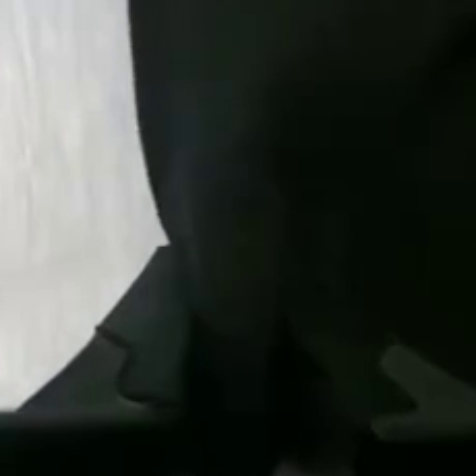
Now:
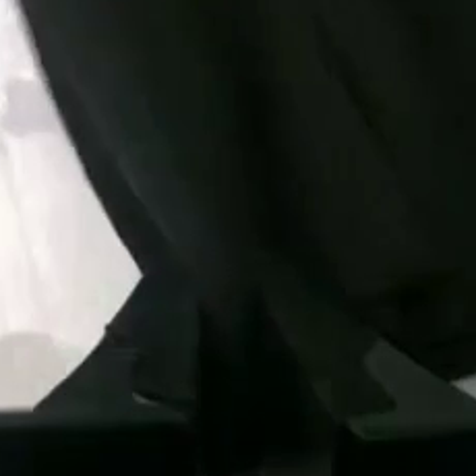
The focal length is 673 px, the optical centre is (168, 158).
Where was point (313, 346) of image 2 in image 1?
on the gripper
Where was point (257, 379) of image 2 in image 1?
on the gripper
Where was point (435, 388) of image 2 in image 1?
on the gripper
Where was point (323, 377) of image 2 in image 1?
on the gripper
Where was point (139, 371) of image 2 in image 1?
on the gripper
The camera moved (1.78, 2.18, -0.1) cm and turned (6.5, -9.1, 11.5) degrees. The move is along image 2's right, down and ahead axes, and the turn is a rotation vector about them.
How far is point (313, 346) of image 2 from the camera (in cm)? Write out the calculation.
In image 1: it moves with the camera, so can't triangulate
Depth ≈ 7.2 cm
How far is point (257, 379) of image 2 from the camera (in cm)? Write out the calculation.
In image 1: it moves with the camera, so can't triangulate
Depth ≈ 8.8 cm
